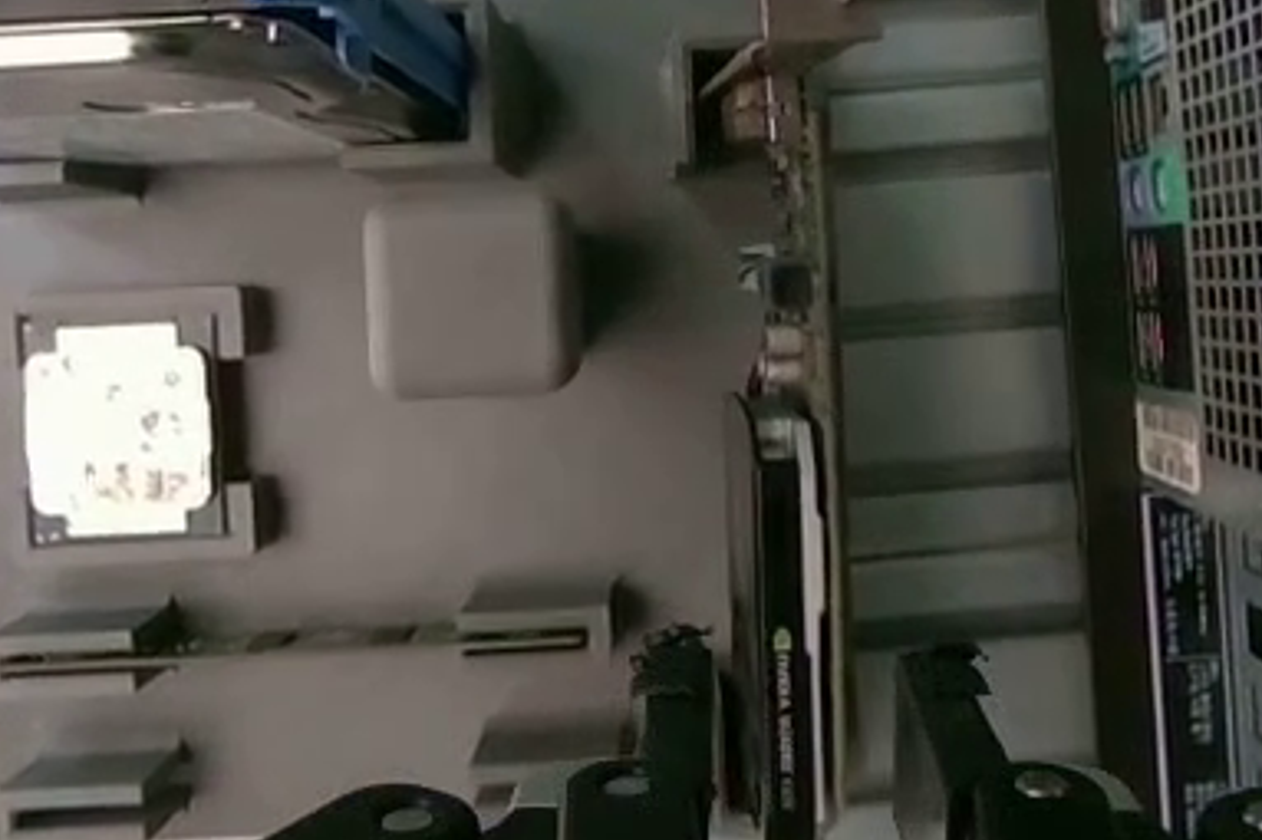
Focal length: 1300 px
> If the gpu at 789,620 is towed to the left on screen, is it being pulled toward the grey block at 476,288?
Yes
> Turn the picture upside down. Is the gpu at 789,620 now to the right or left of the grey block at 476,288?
Left
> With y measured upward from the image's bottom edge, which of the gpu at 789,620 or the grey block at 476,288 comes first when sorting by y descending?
The grey block
